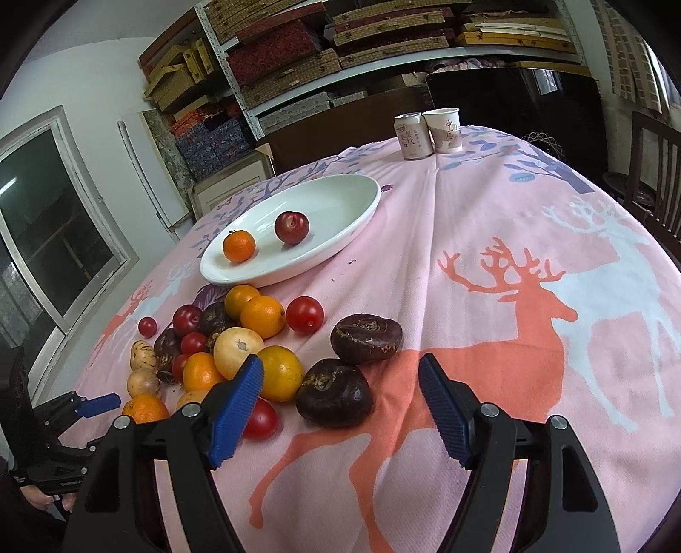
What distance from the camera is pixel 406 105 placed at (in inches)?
38.41

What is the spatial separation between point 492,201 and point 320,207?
0.796ft

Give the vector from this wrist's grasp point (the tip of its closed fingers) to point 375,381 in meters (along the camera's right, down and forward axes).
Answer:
(0.018, 0.018, 0.019)

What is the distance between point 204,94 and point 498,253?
6.462 ft

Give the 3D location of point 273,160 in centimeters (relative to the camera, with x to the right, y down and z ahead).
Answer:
(-36.7, -69.7, 124.9)

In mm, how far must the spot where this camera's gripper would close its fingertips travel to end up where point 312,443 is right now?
54

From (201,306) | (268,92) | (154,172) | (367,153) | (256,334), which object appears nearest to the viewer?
(256,334)

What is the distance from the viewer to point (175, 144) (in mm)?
1307

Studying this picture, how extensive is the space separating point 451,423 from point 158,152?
1893 millimetres

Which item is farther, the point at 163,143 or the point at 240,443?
the point at 163,143

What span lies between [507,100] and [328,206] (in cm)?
110.8

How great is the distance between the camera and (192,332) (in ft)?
0.74

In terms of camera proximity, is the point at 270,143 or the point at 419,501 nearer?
the point at 419,501

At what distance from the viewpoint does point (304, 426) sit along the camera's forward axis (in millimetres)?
142

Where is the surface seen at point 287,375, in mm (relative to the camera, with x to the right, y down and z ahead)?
(-33, 51, 149)

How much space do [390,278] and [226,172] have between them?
56.66 inches

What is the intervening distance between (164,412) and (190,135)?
178.8cm

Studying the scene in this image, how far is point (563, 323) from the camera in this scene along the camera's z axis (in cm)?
12.2

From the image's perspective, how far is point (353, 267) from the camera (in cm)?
25.0

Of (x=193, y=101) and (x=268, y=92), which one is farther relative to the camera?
(x=193, y=101)

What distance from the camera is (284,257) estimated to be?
0.30 meters

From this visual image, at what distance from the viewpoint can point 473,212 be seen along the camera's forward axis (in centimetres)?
23.7

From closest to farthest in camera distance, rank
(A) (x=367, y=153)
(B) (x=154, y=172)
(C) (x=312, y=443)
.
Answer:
1. (C) (x=312, y=443)
2. (A) (x=367, y=153)
3. (B) (x=154, y=172)

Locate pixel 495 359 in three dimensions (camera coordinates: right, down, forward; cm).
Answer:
(8.8, 4.0, 12.9)

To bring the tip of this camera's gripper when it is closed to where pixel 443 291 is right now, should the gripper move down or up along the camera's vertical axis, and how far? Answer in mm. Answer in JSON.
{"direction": "up", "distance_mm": 35}

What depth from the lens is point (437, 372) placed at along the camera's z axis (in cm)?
9.5

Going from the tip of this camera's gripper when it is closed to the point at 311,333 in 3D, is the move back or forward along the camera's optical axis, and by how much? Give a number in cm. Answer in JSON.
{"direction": "forward", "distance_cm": 7.1}
